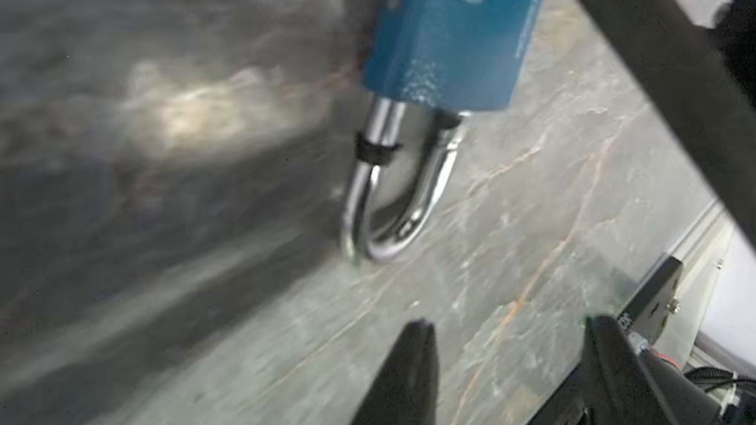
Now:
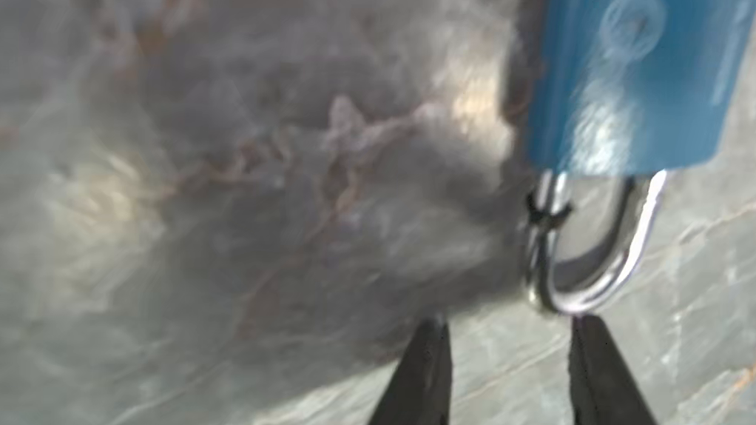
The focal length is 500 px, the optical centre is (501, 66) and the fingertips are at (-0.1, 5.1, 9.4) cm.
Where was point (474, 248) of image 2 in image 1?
[287, 222]
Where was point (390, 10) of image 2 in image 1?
out of view
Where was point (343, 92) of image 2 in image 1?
[148, 57]
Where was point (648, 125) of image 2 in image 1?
[471, 67]
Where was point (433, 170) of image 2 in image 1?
[249, 141]
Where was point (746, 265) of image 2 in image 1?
[515, 210]
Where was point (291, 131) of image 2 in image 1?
[78, 102]
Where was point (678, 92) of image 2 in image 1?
[495, 41]
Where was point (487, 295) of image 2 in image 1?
[298, 270]
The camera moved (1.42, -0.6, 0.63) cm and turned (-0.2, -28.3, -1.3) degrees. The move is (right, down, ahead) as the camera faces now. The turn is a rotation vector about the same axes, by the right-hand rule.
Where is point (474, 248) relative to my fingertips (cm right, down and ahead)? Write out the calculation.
Same point in image 1: (287, 222)
Lens distortion: small
Corrected for the turn = (287, 222) rotated by (0.2, 28.3, 1.3) degrees = (543, 206)
Disparity in x = 543 − 474 = 69 px
Pixels from centre = 543 − 501 = 42 px
Depth = (focal length × move right − pixels from centre × move ahead) / disparity = (500 × 1.42 − 42 × 0.63) / 69 = (710 − 26.46) / 69 = 683.54 / 69 = 9.9 cm
Right of the camera ≈ -0.5 cm
Down from the camera ≈ 3.4 cm
From the fingertips = (right, down, depth) − fingertips = (-0.5, 3.4, 9.9) − (-0.1, 5.1, 9.4) = (-0.4, -1.7, 0.5) cm
Would the fingertips close on that exact spot? maybe
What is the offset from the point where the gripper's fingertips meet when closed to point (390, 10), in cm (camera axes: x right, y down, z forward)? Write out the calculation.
Same point in image 1: out of view, so can't triangulate
Estimated depth ≈ 7.5 cm
Right of the camera = (x − centre x) × depth / focal length = (390 − 501) × 7.5 / 500 = -1.7 cm
Down from the camera = (y − centre y) × depth / focal length = (10 − 66) × 7.5 / 500 = -0.8 cm
From the fingertips = (right, down, depth) − fingertips = (-1.7, -0.8, 7.5) − (-0.1, 5.1, 9.4) = (-1.6, -5.9, -1.9) cm
Would the fingertips close on that exact spot? no
